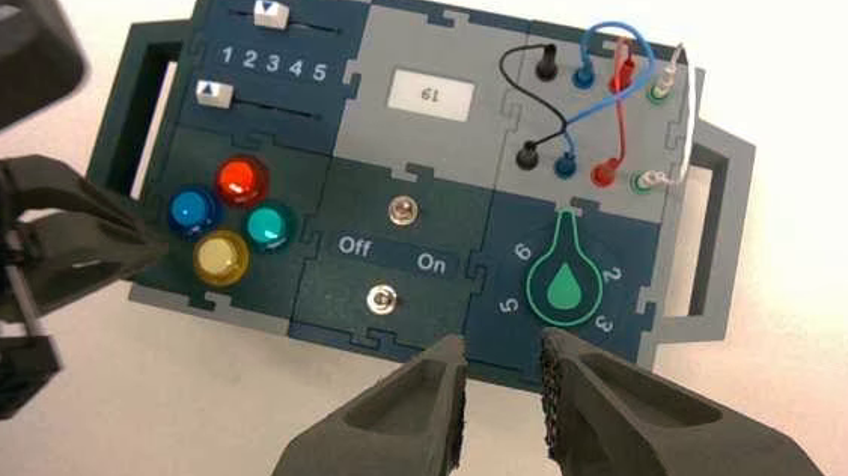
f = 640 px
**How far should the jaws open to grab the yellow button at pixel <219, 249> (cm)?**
3.0 cm

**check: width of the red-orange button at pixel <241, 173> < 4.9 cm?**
Yep

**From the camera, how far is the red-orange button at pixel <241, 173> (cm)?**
37.4 cm

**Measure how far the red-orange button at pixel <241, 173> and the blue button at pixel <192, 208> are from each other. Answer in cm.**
3.5 cm

